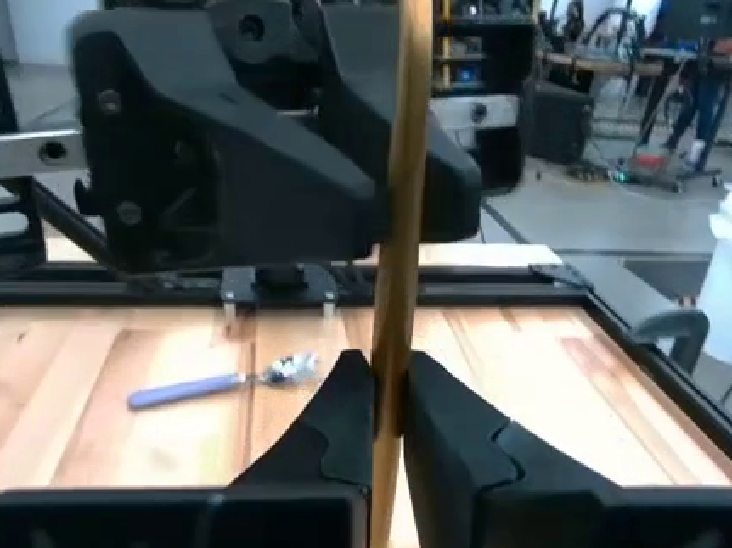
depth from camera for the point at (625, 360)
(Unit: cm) Around 57.7 centimetres
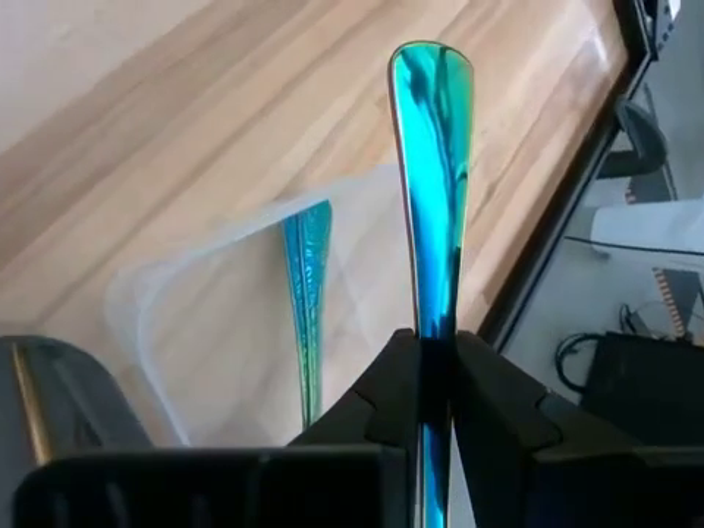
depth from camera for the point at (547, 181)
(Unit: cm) Around 41.1 centimetres
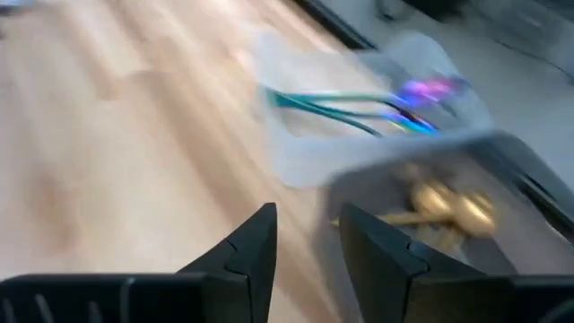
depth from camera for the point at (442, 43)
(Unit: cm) Around 199.9 centimetres
